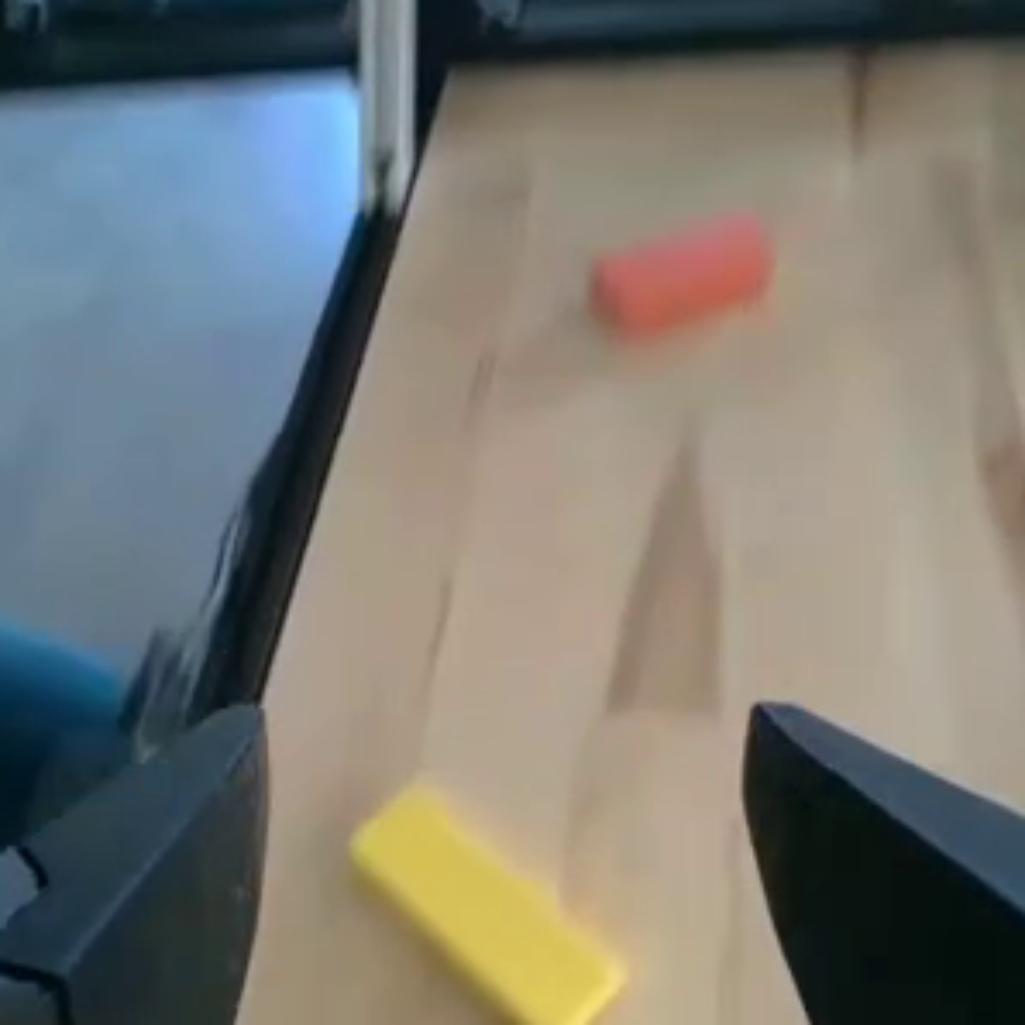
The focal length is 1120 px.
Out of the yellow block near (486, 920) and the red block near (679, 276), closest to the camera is the yellow block.
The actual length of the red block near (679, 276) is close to 2.7 inches.
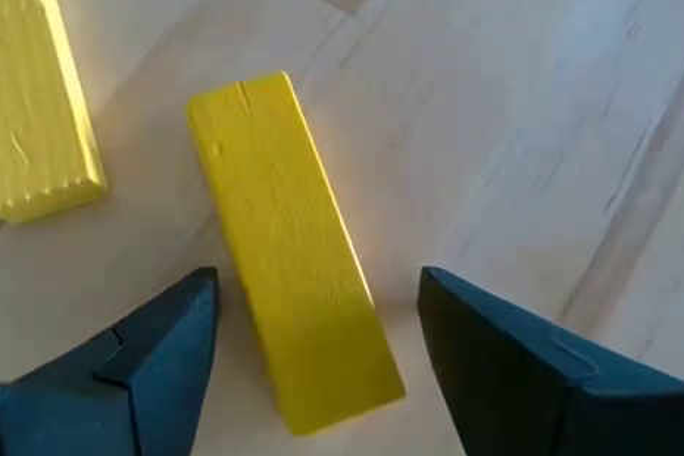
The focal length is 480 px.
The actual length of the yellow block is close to 2.9 inches.
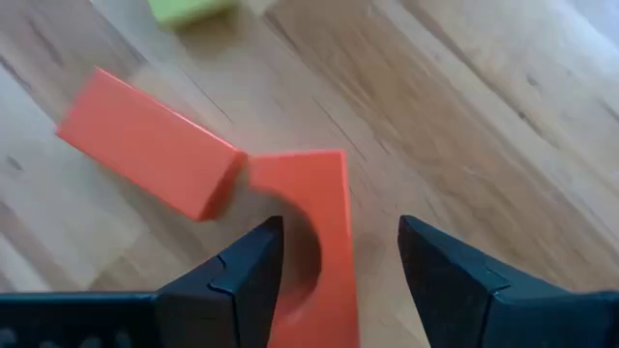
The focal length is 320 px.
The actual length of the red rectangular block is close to 2.5 inches.
